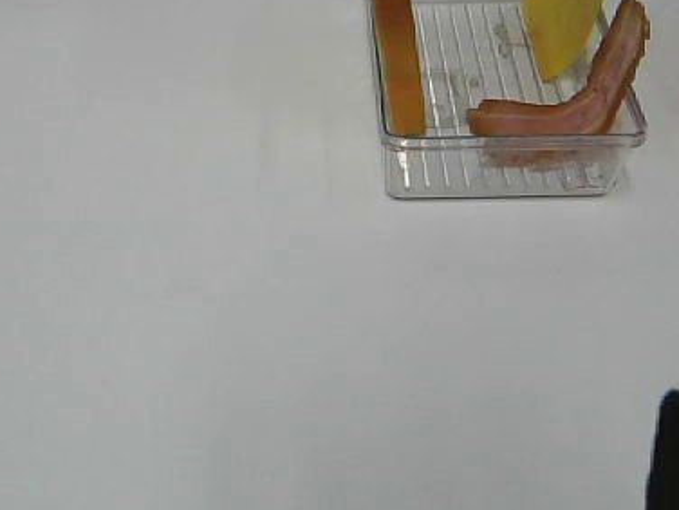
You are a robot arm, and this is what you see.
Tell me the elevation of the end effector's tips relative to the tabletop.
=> Around 243 millimeters
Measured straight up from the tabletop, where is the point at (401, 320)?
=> Around 0 millimeters
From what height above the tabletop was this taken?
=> Around 355 millimeters
